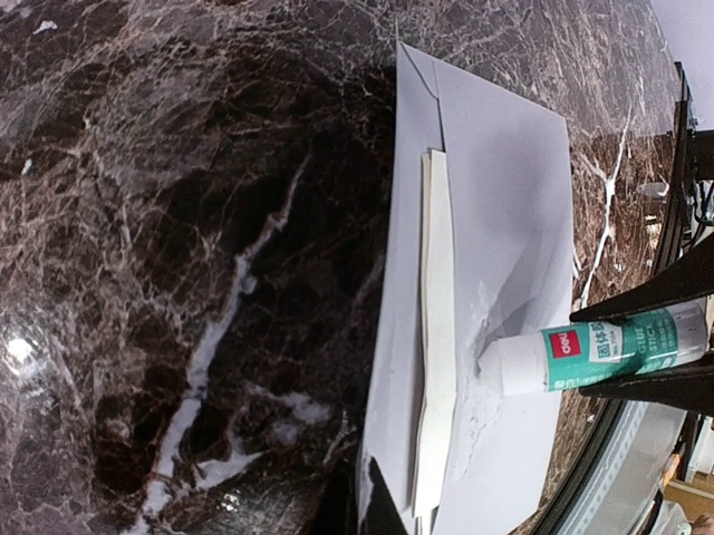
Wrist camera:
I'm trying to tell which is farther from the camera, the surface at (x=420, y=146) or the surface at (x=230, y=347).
the surface at (x=420, y=146)
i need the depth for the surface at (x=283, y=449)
98 mm
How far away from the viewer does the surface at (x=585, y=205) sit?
174 mm
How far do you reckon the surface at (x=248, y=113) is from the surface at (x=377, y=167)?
40 mm
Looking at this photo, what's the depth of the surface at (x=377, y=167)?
107 mm
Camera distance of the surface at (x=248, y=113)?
88 mm
